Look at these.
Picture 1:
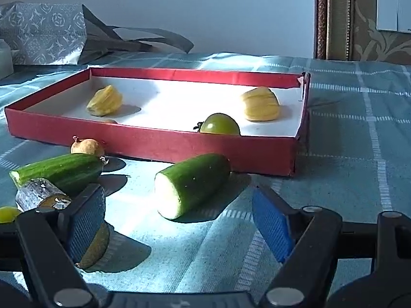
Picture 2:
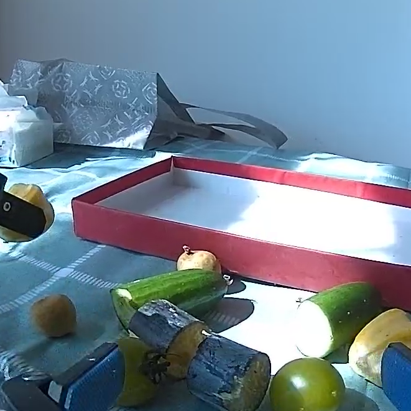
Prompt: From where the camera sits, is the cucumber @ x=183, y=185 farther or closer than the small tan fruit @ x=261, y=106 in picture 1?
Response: closer

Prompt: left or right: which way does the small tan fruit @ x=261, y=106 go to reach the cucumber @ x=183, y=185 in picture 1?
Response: left

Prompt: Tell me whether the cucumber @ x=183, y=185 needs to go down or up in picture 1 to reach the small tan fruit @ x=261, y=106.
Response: up

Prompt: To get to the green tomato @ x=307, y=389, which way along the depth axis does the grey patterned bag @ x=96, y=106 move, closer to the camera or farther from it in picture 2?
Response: closer

